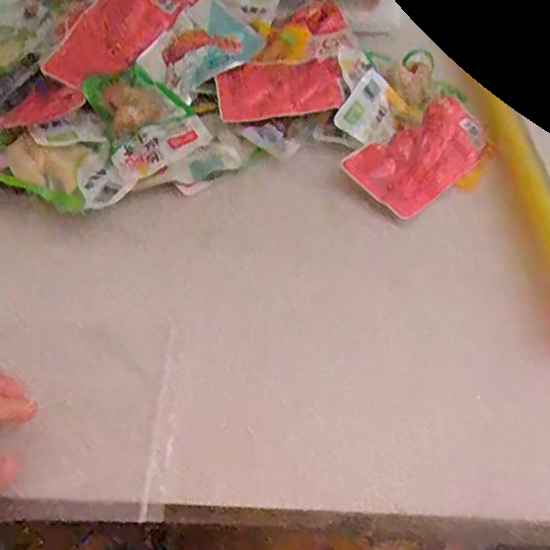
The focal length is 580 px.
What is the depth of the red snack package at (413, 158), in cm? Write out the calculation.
Edges: (369, 195), (471, 114)
Physical span ≈ 11.4 cm
Apparent span = √((471 - 369)² + (195 - 114)²) = 130 px
Depth = focal length × physical span / apparent span = 580 × 11.4 / 130 = 50.9 cm
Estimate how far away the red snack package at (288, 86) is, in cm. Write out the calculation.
Edges: (217, 97), (341, 79)
Physical span ≈ 11.6 cm
Apparent span = √((341 - 217)² + (97 - 79)²) = 125 px
Depth = focal length × physical span / apparent span = 580 × 11.6 / 125 = 53.8 cm
